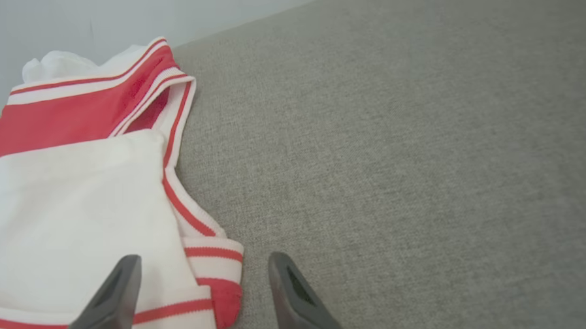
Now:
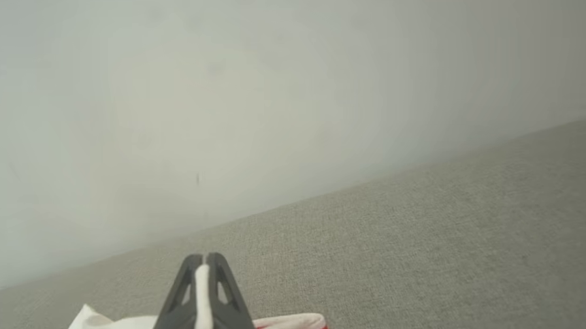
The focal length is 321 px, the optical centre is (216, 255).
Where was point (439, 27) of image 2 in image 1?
out of view
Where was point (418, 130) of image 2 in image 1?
out of view
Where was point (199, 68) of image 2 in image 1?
out of view
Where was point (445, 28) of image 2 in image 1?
out of view
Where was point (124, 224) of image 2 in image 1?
[8, 86]
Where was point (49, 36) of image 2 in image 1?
out of view
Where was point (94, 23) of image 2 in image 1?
out of view
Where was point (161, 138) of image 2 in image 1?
out of view
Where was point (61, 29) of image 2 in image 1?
out of view
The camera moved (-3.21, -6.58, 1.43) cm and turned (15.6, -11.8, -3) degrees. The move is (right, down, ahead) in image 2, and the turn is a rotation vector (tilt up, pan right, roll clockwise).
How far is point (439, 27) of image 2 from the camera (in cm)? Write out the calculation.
Same point in image 1: out of view, so can't triangulate
Depth ~ 32.5 cm
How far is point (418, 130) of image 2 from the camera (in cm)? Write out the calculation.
Same point in image 1: out of view, so can't triangulate
Depth ~ 38.8 cm
